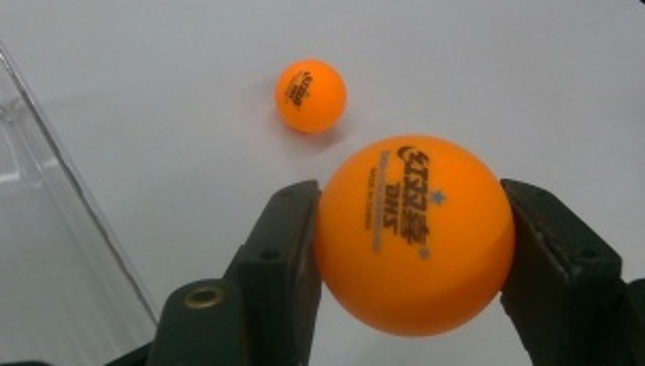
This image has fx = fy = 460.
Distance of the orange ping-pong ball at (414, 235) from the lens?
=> 66 millimeters
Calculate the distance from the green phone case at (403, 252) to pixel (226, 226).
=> green phone case not found
